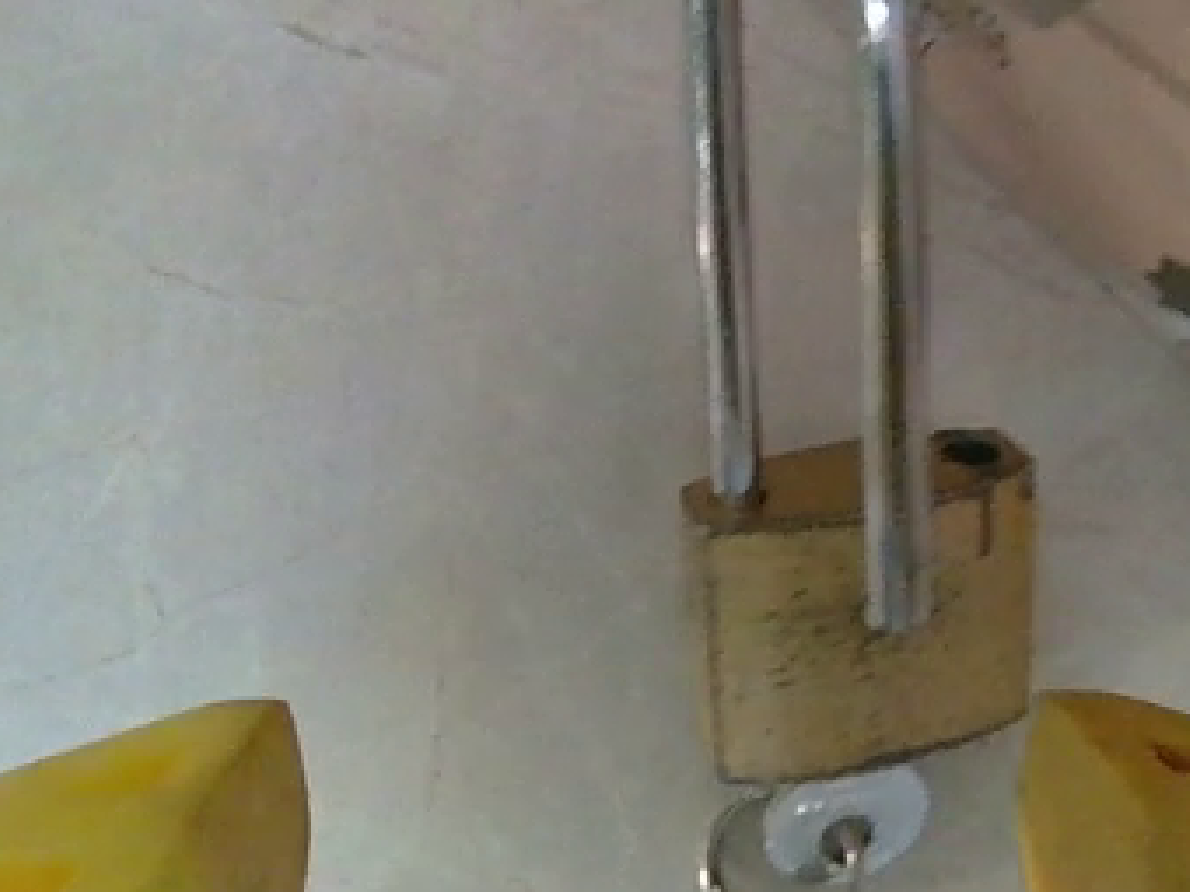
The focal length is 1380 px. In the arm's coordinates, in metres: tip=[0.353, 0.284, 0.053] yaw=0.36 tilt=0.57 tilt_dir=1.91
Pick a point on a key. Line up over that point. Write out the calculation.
Key: pixel (803, 841)
Going straight down, the gripper lands at: (654, 669)
Error right in the picture ~ 0.013 m
Error up in the picture ~ -0.016 m
Picture right, in the arm's axes = (cos(yaw), sin(yaw)) = (cos(0.36), sin(0.36)) = (0.936, 0.352)
Picture up, in the arm's axes = (-sin(yaw), cos(yaw)) = (-0.352, 0.936)
Move = error right * picture right + error up * picture up = 0.013 * (0.936, 0.352) + (-0.016) * (-0.352, 0.936) = (0.018, -0.010) m
New position = tip + move = (0.353, 0.284) + (0.018, -0.010) = (0.371, 0.274) m
Length of the move = sqrt(0.018**2 + (-0.010)**2) = 0.021 m
Lined up to begin with (within 0.02 m)? 0.021 >= 0.02, so no
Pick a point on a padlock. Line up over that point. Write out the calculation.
Padlock: pixel (866, 606)
Going straight down, the gripper lands at: (654, 669)
Error right in the picture ~ 0.017 m
Error up in the picture ~ 0.009 m
Picture right, in the arm's axes = (cos(yaw), sin(yaw)) = (cos(0.36), sin(0.36)) = (0.936, 0.352)
Picture up, in the arm's axes = (-sin(yaw), cos(yaw)) = (-0.352, 0.936)
Move = error right * picture right + error up * picture up = 0.017 * (0.936, 0.352) + 0.009 * (-0.352, 0.936) = (0.013, 0.014) m
New position = tip + move = (0.353, 0.284) + (0.013, 0.014) = (0.366, 0.298) m
Length of the move = sqrt(0.013**2 + 0.014**2) = 0.019 m
Lined up to begin with (within 0.02 m)? 0.019 < 0.02, so yes
